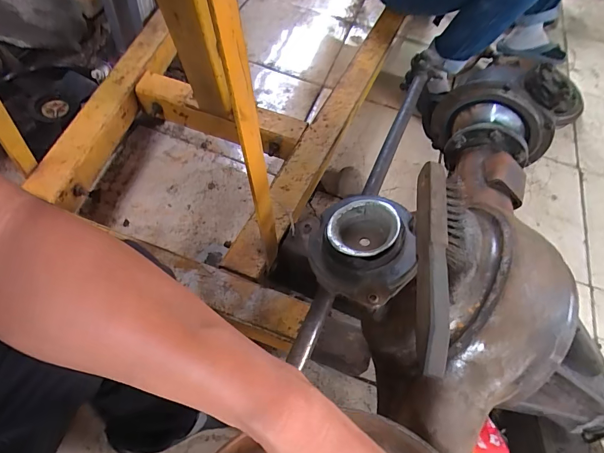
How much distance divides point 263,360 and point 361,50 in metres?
0.864

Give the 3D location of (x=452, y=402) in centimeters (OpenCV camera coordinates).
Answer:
(14.8, 17.4, 36.3)

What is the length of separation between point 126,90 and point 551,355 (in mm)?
842

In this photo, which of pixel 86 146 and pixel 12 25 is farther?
pixel 12 25

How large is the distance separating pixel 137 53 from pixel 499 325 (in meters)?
0.835

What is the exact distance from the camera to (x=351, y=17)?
3.739ft

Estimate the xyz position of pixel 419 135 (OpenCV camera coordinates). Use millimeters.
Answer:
(296, -231, 932)

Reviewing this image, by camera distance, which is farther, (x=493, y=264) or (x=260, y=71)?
(x=260, y=71)

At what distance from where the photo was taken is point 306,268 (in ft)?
2.117

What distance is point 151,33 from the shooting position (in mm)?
810

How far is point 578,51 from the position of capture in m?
1.170

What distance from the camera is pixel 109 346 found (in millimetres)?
205

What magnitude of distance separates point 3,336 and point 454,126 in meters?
0.684

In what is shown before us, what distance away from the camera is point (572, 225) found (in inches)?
36.26

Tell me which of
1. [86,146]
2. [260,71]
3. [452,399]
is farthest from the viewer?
[260,71]

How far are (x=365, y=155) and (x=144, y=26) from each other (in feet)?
2.041

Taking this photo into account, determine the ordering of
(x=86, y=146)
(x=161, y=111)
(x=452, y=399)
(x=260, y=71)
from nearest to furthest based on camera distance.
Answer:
(x=452, y=399), (x=86, y=146), (x=161, y=111), (x=260, y=71)

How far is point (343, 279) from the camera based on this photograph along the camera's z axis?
394mm

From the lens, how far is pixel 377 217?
1.365ft

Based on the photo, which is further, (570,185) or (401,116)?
(570,185)

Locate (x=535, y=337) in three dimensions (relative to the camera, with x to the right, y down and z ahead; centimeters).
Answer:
(22.4, 10.7, 35.7)

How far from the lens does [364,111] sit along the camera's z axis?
1.054m

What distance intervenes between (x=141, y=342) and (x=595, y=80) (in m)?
1.448
